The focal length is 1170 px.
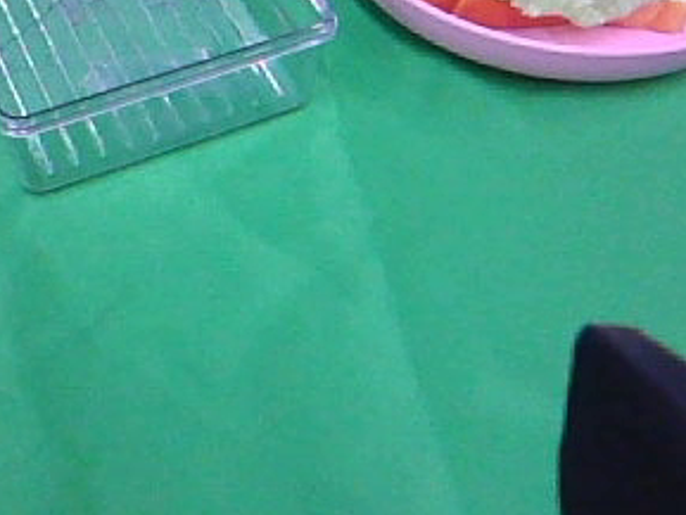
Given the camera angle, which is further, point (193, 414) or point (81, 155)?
point (81, 155)

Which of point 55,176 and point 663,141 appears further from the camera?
point 663,141

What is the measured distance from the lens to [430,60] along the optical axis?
49.2 cm

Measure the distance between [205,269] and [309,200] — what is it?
5.0 cm

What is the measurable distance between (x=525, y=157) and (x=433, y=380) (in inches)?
4.23

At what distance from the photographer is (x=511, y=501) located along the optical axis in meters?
0.390

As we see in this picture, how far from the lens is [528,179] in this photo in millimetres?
462

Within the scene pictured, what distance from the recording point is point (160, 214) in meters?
0.435

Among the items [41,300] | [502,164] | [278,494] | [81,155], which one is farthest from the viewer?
[502,164]

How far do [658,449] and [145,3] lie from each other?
0.423m

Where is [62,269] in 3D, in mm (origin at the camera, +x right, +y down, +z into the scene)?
(-100, 5, 417)

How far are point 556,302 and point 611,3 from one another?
0.447ft

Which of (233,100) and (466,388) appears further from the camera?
(233,100)

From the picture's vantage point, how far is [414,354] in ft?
1.360

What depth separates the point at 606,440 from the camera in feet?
0.384

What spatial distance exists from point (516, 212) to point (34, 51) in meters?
0.205

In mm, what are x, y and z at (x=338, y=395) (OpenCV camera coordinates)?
(-2, 45, 403)

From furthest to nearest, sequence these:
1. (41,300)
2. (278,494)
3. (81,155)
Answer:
(81,155)
(41,300)
(278,494)

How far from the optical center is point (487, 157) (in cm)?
46.6

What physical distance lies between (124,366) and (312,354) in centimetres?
6.4

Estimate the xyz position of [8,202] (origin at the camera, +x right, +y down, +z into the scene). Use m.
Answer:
(-0.125, -0.020, 0.430)

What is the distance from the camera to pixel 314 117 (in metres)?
0.469

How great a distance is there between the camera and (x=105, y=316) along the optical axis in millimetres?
409
